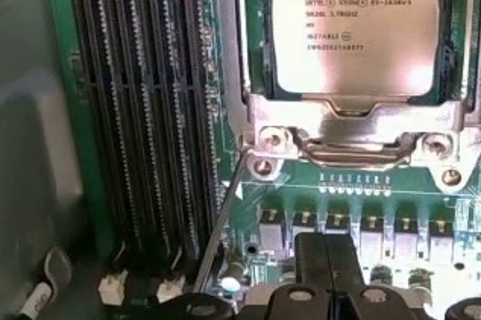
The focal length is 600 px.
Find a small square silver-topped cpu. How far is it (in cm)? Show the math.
Location: (354, 12)
Endpoints: (272, 21), (439, 21)
Apparent span = 439 - 272 = 167 px
Physical span ≈ 4.4 cm
Depth = focal length * physical span / apparent span = 600 * 4.4 / 167 = 15.8 cm
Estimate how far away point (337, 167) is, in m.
0.18
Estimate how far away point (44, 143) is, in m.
0.19
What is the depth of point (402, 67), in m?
0.16
